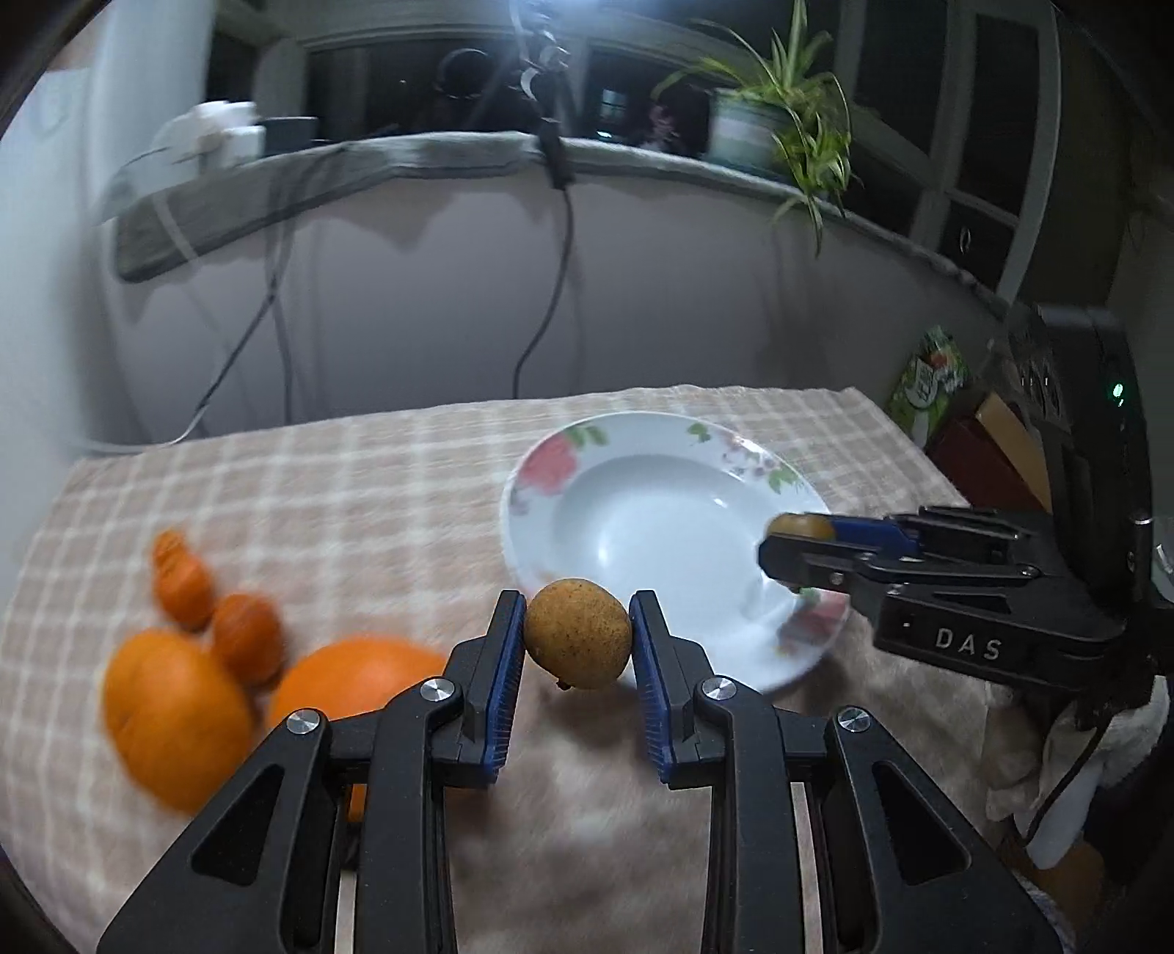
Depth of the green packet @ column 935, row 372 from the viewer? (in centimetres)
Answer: 60.1 centimetres.
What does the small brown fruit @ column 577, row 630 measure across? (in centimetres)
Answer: 3.0 centimetres.
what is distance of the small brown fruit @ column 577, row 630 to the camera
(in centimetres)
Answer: 10.6 centimetres.
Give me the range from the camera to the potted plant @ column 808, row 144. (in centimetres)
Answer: 30.1 centimetres.
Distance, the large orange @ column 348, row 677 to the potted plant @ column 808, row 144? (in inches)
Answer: 20.6 inches.
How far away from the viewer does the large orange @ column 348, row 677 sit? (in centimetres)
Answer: 11.0 centimetres.
